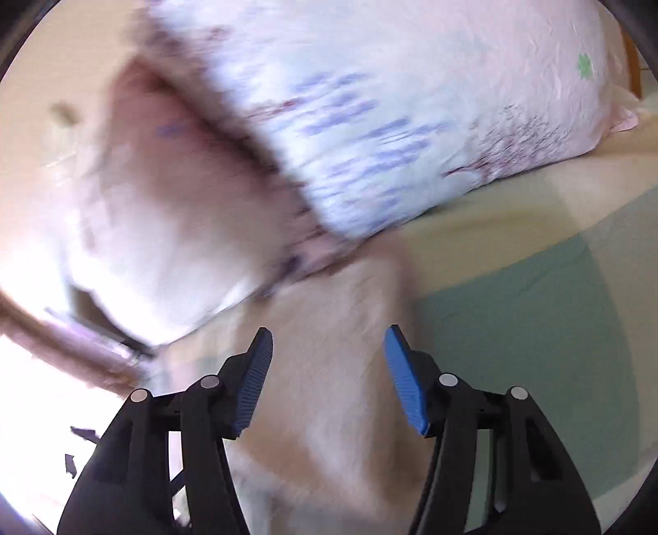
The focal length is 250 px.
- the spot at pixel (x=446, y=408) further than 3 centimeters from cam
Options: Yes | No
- Yes
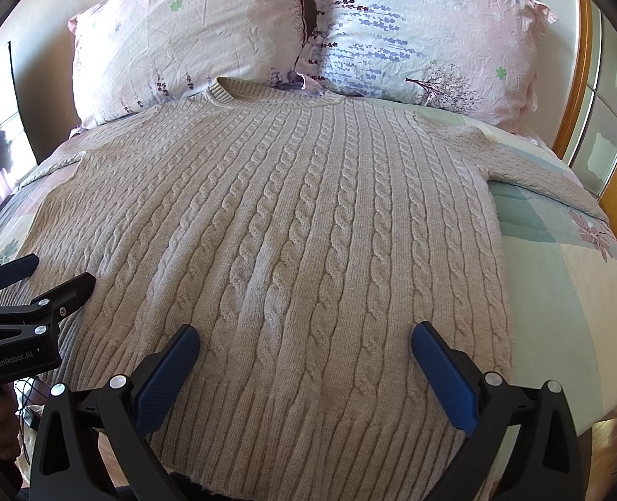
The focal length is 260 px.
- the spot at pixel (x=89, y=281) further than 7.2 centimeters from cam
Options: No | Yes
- Yes
